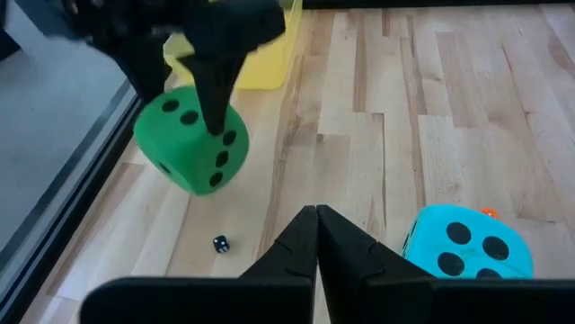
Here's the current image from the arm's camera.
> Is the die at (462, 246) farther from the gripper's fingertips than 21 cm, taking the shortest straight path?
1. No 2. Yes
1
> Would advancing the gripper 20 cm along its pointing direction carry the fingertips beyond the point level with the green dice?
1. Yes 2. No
1
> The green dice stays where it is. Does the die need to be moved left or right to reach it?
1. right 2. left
2
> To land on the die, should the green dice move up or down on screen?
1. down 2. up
1
